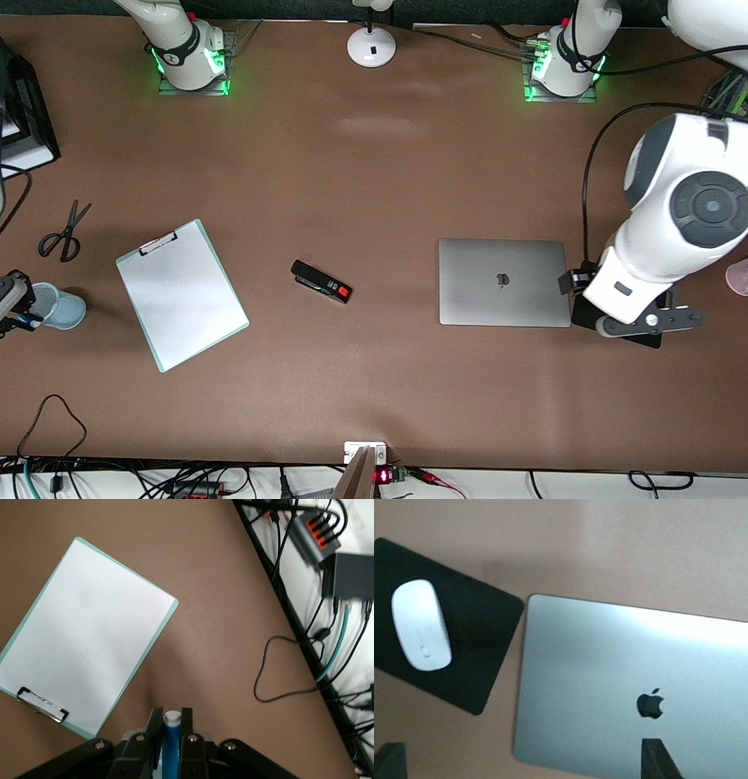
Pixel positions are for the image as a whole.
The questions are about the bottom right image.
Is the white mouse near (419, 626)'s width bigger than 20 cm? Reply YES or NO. NO.
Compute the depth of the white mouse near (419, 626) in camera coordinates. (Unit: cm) 47
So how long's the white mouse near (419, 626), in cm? 11
